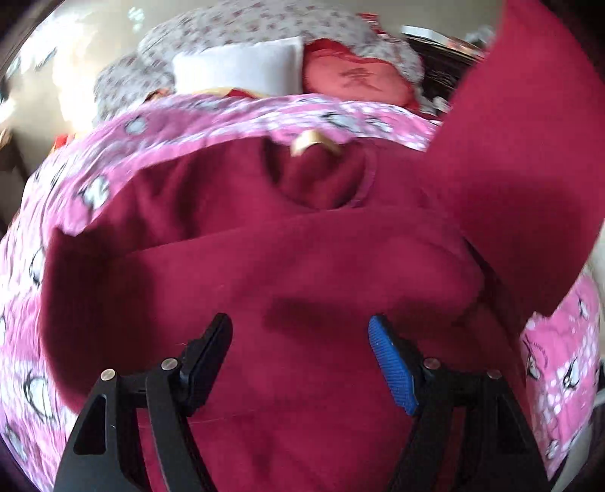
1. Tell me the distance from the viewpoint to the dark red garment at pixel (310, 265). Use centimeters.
13.9 cm.
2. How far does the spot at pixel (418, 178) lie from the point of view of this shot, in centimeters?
16.2 cm.
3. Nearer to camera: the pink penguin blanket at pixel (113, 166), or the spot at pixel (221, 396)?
The spot at pixel (221, 396).
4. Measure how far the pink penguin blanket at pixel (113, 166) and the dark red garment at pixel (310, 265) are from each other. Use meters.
0.224 m.
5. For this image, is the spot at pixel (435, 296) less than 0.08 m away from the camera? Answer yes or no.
No.
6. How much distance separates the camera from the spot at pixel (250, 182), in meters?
0.172 m.
